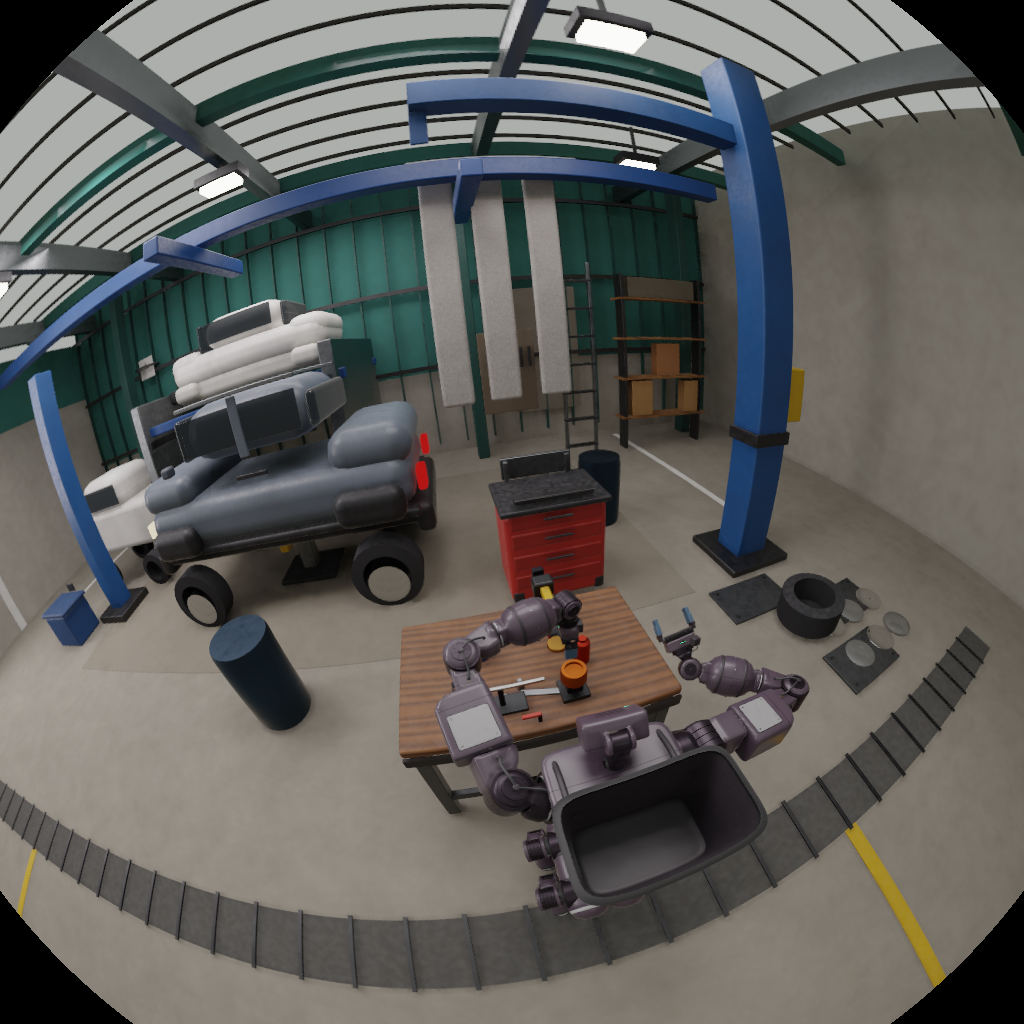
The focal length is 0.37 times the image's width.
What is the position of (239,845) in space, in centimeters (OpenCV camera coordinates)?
(-163.4, 199.9, 124.4)

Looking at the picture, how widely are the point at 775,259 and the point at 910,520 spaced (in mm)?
4210

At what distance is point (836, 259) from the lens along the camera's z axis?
3361mm

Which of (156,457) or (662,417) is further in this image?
(662,417)

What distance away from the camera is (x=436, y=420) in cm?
702.7

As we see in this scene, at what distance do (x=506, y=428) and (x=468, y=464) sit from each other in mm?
1353

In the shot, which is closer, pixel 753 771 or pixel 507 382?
pixel 753 771

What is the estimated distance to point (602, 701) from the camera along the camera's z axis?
4.631 feet

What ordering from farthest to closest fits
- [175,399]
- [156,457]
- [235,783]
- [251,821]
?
[175,399]
[156,457]
[235,783]
[251,821]

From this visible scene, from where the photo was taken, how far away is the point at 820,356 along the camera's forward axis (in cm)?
439.6

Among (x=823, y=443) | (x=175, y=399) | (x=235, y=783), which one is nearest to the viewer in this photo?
(x=235, y=783)

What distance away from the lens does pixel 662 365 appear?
6124 mm

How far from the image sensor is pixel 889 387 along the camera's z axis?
3.264 meters

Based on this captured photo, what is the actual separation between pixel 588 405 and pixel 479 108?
632.7 centimetres

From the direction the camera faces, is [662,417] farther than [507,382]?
Yes

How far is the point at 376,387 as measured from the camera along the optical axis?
6.387m

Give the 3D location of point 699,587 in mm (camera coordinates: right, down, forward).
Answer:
(1692, 681, 3138)

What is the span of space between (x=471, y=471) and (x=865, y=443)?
639.4 centimetres

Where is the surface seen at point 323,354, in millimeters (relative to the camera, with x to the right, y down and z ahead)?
(-2134, -1783, 3737)

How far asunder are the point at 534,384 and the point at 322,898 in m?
5.962

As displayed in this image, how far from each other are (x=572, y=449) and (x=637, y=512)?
8.636 feet

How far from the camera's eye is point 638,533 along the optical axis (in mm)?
4066

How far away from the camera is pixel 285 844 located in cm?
133.7
